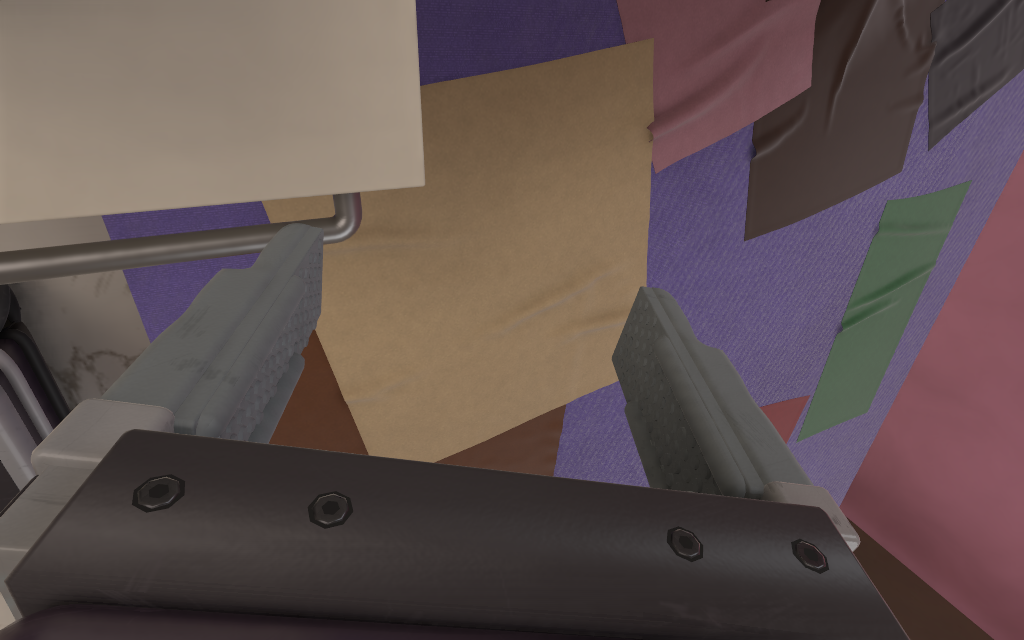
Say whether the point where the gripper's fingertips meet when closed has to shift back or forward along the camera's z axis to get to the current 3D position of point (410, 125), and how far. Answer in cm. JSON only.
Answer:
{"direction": "forward", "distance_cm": 13.6}

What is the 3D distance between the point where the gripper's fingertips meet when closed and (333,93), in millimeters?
179

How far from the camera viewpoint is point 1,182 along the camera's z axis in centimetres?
22.8

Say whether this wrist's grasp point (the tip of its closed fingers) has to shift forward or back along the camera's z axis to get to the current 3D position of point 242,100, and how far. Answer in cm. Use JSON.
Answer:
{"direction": "forward", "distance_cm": 9.8}

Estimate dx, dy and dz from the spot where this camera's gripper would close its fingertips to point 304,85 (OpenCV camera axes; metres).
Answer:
(-0.095, -0.112, 0.106)

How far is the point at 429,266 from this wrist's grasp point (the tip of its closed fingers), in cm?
70.0

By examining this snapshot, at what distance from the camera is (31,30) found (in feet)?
0.688

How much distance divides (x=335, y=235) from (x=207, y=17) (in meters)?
0.141

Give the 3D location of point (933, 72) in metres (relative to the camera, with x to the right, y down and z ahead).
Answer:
(0.926, -0.544, 1.128)

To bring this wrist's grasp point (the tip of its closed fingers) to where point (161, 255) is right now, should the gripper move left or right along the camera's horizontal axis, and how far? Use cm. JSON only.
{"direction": "left", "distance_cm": 20.1}

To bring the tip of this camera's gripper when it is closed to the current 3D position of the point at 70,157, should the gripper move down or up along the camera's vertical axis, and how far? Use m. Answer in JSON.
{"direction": "up", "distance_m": 0.068}

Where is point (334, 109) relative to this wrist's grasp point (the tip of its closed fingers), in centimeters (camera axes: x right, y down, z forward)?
(-8.4, -10.4, 11.6)

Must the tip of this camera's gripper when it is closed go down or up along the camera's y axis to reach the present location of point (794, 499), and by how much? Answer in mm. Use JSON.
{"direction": "down", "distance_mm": 37}

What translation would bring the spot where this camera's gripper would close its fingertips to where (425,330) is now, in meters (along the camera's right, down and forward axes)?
(-0.141, 0.024, 0.738)

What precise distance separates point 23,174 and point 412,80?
18.3cm

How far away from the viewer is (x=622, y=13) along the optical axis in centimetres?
77.2

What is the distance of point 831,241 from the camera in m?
1.267

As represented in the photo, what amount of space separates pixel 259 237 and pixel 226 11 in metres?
0.133

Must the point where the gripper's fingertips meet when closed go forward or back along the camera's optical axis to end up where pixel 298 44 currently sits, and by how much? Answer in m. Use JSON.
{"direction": "forward", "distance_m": 0.096}

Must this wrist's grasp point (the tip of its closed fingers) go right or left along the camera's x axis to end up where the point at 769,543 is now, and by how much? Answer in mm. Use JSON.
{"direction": "right", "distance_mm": 43}
